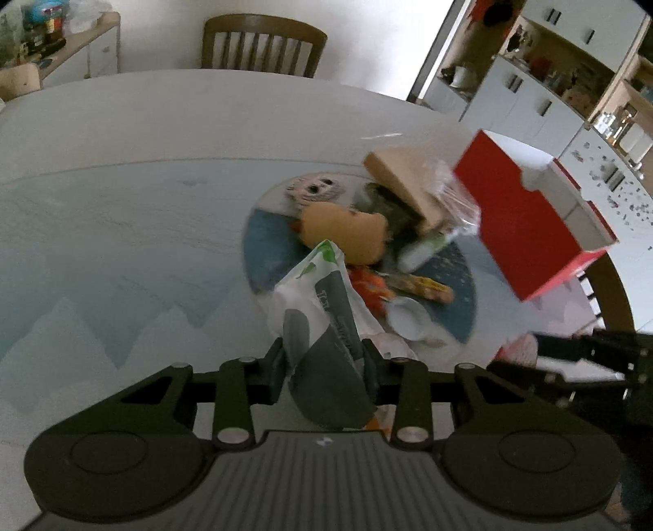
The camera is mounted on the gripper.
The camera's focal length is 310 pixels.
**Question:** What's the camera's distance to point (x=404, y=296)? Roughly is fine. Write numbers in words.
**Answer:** two hundred sixty-three millimetres

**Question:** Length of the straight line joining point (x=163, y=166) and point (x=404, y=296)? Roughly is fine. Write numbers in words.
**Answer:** two hundred sixty-nine millimetres

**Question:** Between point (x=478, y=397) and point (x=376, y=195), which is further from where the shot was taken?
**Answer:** point (x=376, y=195)

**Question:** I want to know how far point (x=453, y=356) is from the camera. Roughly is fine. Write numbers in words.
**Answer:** two hundred forty millimetres

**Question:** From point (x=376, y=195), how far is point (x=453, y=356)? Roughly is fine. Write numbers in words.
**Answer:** one hundred seventy-one millimetres

